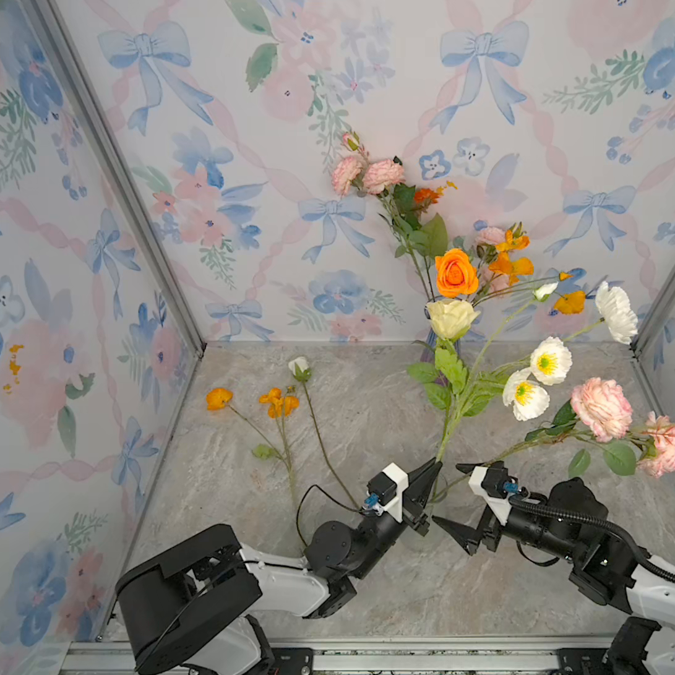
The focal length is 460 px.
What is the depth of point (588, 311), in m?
1.20
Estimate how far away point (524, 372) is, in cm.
47.5
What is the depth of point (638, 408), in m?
1.11
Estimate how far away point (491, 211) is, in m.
0.98
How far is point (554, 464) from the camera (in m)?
1.01
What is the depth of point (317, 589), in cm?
61.2
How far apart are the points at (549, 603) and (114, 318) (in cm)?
98.8
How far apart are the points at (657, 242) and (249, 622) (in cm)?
110.8
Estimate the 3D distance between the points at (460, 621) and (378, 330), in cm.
72.8
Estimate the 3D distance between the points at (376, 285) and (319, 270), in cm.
14.3
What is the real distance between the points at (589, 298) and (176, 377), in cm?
106.6
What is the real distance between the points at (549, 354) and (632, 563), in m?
0.31
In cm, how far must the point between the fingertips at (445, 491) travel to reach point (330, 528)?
20.8
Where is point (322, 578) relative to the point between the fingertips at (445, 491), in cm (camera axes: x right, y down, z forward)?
-17.8, 8.9, -12.0
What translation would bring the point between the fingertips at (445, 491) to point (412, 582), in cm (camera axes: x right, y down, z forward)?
-4.8, 19.5, 12.3
